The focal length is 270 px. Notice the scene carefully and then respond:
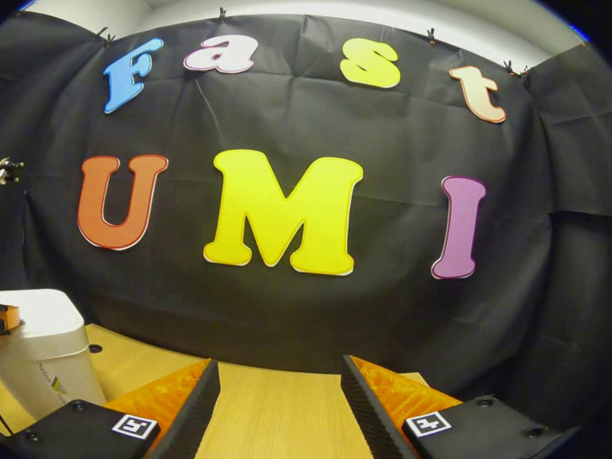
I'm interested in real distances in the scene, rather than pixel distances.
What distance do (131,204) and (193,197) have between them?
180 millimetres

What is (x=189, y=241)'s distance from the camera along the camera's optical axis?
0.572 meters

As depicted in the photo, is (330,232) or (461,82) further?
(461,82)

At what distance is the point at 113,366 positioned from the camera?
426 mm

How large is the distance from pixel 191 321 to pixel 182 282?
0.114 metres

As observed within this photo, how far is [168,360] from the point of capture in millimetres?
530

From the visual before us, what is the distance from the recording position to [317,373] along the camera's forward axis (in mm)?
591

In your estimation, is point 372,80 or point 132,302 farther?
point 372,80

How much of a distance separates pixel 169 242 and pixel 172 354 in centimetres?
34.7

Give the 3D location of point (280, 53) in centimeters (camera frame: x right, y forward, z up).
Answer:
(-6.5, 67.5, 65.5)

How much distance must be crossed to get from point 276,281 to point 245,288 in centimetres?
7.4

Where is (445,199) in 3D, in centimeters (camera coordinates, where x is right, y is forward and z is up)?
(35.4, 59.7, 9.0)

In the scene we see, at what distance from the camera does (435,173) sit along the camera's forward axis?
0.609 meters

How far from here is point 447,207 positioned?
59.4cm

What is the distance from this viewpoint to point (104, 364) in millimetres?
417

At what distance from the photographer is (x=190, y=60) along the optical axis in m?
0.634

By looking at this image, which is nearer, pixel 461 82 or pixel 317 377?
pixel 317 377
